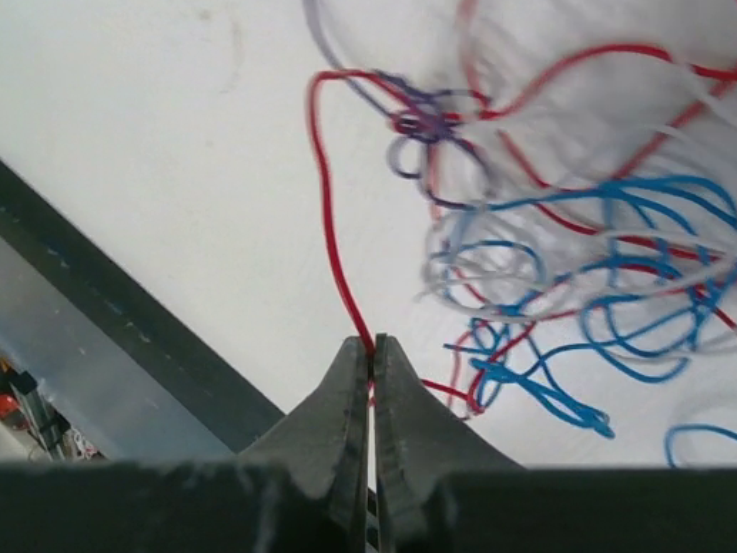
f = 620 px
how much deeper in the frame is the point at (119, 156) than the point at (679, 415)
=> roughly 5.1 in
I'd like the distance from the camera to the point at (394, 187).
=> roughly 8.9 in
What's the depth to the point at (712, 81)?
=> roughly 5.6 in
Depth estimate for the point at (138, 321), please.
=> roughly 18.3 in
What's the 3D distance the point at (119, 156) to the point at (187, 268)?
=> roughly 2.9 in
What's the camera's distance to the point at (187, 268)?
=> roughly 14.4 in
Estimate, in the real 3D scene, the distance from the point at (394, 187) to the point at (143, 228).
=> roughly 8.0 in
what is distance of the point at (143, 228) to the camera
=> roughly 14.5 in
